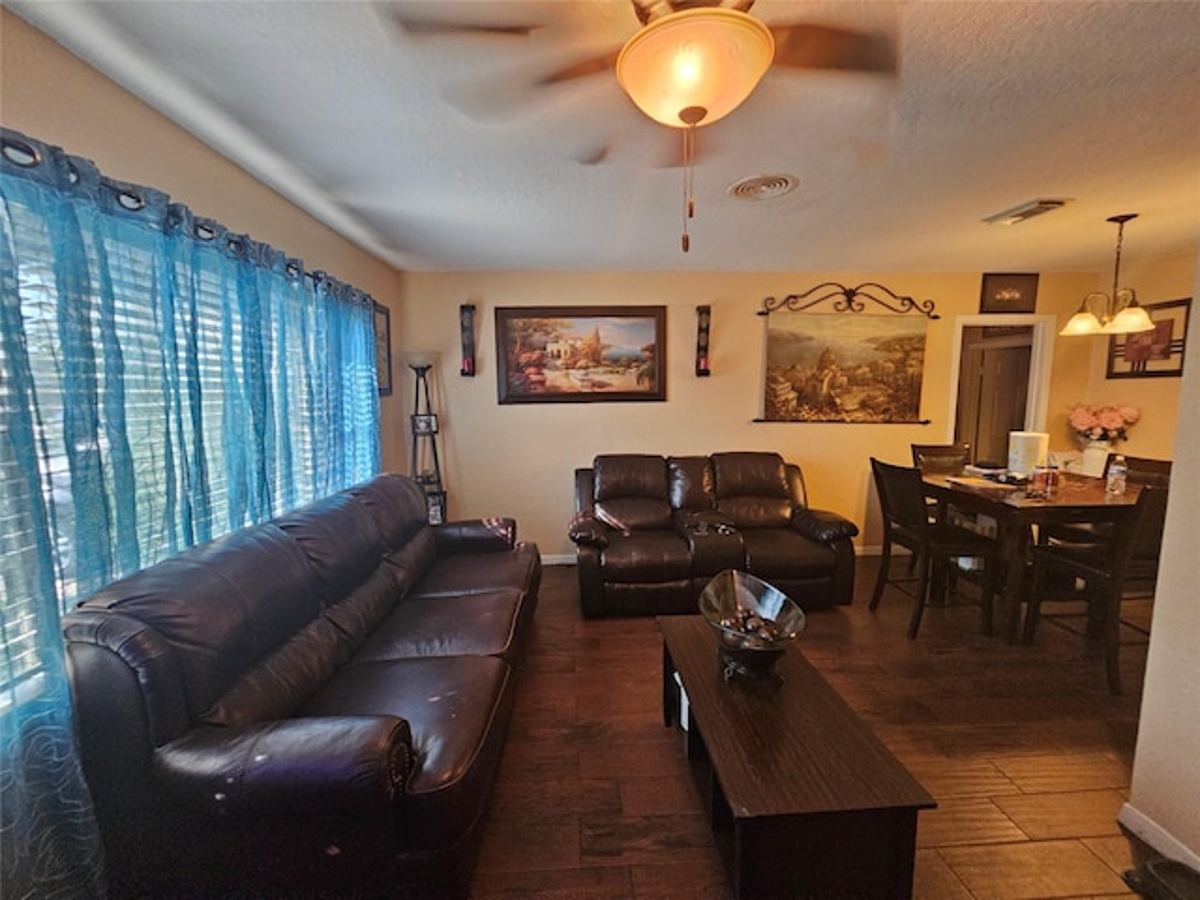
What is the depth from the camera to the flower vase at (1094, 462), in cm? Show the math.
Edges: (1096, 440), (1096, 478)
True size parallel to the image plane ≈ 28.6 cm
Size in the image = 478 − 440 = 38 px
Focal length ≈ 500 px
Depth = focal length × true size ÷ size in the image = 500 × 28.6 ÷ 38 = 376.3 cm
